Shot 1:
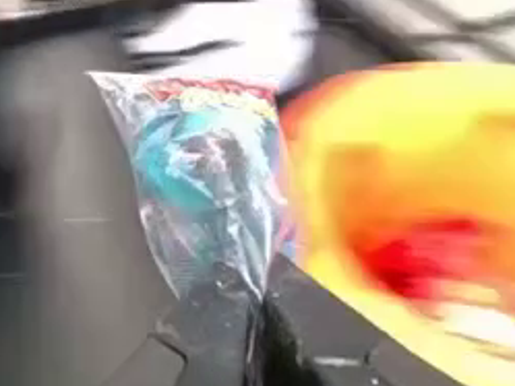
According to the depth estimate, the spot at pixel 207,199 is 113 mm from the camera.
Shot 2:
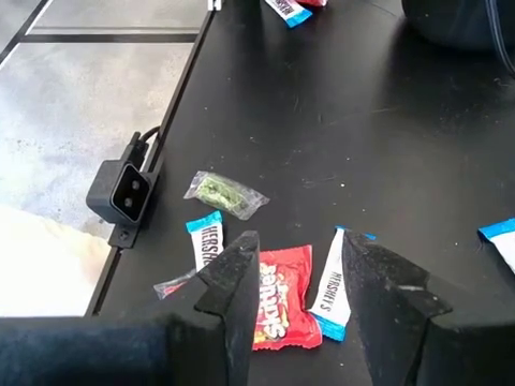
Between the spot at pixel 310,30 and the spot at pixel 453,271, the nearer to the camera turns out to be the spot at pixel 453,271.
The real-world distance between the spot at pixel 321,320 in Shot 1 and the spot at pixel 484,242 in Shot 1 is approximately 302 mm.
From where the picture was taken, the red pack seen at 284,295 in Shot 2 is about 266 mm away.
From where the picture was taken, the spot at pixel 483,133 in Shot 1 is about 342 mm away.
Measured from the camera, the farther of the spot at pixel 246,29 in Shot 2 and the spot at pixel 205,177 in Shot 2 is the spot at pixel 246,29 in Shot 2.
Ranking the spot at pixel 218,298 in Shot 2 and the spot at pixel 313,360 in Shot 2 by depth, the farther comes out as the spot at pixel 313,360 in Shot 2.
